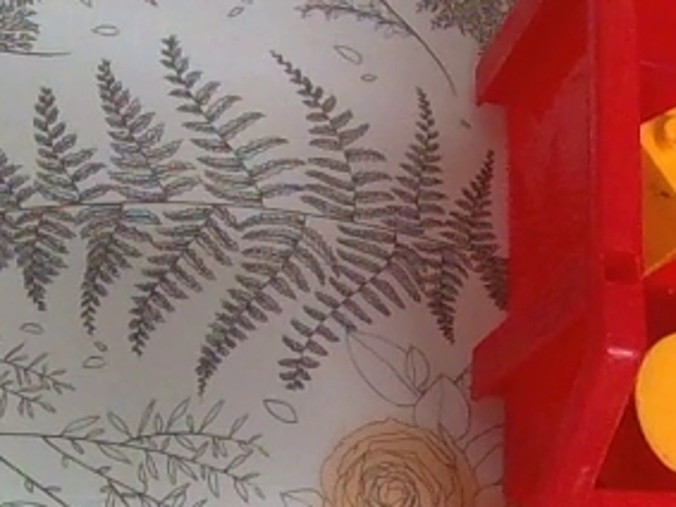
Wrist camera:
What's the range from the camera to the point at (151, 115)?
25.9 cm
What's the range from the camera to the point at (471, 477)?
23.4 cm
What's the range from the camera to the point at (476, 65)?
28.9 cm
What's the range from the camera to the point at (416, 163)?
27.0 cm
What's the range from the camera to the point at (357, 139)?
26.9 cm
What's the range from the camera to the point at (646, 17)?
27.7 cm
